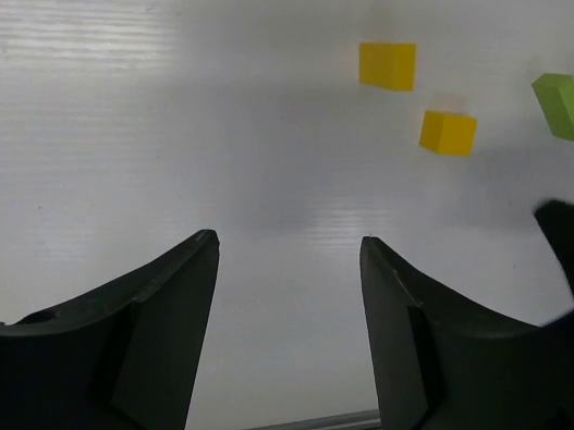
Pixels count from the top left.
Fingertips to the narrow yellow block seen at (387,64), what's the distance? Answer in a sentence.
Answer:
The straight-line distance between the gripper tips and the narrow yellow block seen at (387,64) is 0.132m.
What forward advance puts the fingertips level with the small lime-green square block seen at (557,91)? Answer in a sentence.
Answer:
In the gripper's forward direction, the gap from the tips to the small lime-green square block seen at (557,91) measures 0.156m.
Is the small lime-green square block seen at (557,91) on the gripper's right or left side? Answer in a sentence.
Answer:
Measured against the claw, the small lime-green square block seen at (557,91) lies right.
How far is the yellow cube seen at (448,135) laterally from where the fingertips are? Answer in a sentence.
Answer:
Measured left/right from the fingertips, the yellow cube seen at (448,135) sits 0.098m right.
